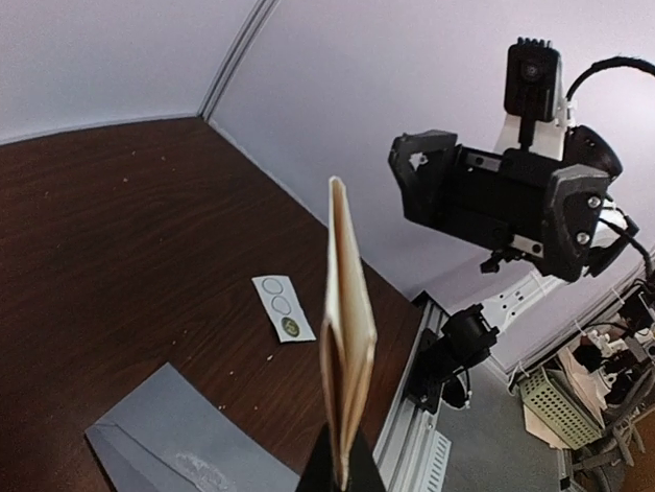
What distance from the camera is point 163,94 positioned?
67.1 centimetres

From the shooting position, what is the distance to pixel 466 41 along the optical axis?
571mm

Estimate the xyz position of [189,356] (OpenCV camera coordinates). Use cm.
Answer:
(-15.7, 12.4, 36.4)

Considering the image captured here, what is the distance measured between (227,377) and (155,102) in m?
0.61

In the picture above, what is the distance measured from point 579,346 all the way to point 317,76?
47.28 inches

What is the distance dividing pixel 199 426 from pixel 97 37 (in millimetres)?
600

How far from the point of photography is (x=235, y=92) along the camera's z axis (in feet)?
2.65

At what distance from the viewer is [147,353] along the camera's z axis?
1.098 ft

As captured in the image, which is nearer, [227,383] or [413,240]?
[227,383]

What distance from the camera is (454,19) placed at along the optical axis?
1.853ft

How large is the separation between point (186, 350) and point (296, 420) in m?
0.15

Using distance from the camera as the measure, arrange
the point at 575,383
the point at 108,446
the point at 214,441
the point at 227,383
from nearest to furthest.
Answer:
the point at 108,446
the point at 214,441
the point at 227,383
the point at 575,383

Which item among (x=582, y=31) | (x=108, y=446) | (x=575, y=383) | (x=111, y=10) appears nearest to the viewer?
(x=108, y=446)

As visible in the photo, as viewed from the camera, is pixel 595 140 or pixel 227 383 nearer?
pixel 595 140

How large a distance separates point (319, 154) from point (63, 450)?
70.9cm

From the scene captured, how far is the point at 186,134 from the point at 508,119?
2.191 feet

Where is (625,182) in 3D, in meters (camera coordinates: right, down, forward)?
(0.591, -0.132, 0.518)

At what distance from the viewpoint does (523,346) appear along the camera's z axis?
0.71 m

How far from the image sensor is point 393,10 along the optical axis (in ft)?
1.98

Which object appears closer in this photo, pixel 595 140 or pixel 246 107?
pixel 595 140

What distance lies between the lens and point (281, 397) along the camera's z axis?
39.4 centimetres

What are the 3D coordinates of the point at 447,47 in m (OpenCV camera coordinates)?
(0.234, -0.392, 0.590)

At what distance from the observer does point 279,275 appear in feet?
1.83
